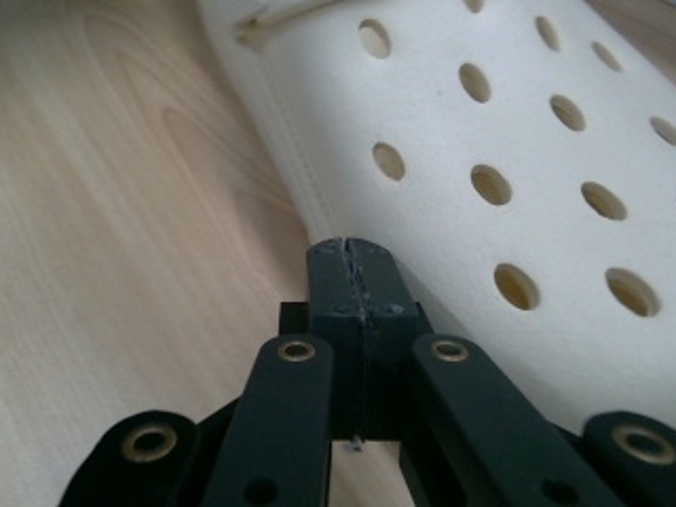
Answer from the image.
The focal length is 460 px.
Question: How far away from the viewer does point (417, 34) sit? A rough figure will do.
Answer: About 168 mm

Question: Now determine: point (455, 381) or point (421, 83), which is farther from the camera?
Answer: Point (421, 83)

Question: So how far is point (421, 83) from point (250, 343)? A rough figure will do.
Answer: About 104 mm

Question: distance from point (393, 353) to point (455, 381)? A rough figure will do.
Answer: About 15 mm

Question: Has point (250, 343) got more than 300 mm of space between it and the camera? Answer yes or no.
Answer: No

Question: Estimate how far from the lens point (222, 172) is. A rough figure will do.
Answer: About 180 mm

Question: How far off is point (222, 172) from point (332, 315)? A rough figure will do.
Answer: About 118 mm

